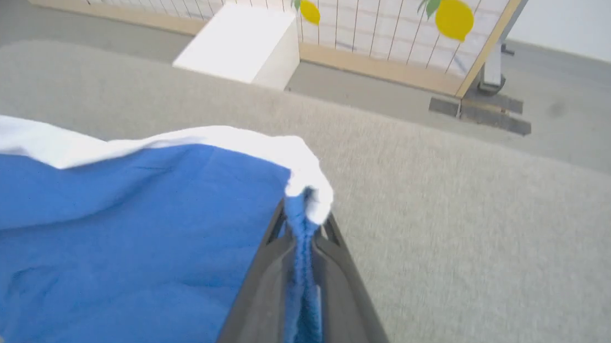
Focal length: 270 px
Which of point <469, 166> and point <71, 317> is the camera farther from?
Answer:
point <469, 166>
Check whether the distance from the camera to point <27, 100> exceeds 56 cm. (yes/no)
Answer:
no
Give me the depth of point <454, 75>. Report lengths in centimeters.
Answer:
68.5 cm
Quick sanity check: point <542, 145> more than 110 cm out from the camera? (yes/no)
Answer:
no
Measure the straight-line distance from point <454, 75> to point <542, 145>. Report lengths in centimeters.
Answer:
26.7 cm
Tell me if point <501, 109> is nearer to the camera than 170 cm. (yes/no)
Answer:
yes
From where this photo was taken, how far away is point <247, 11>, in centimeters?
Answer:
74.2 cm
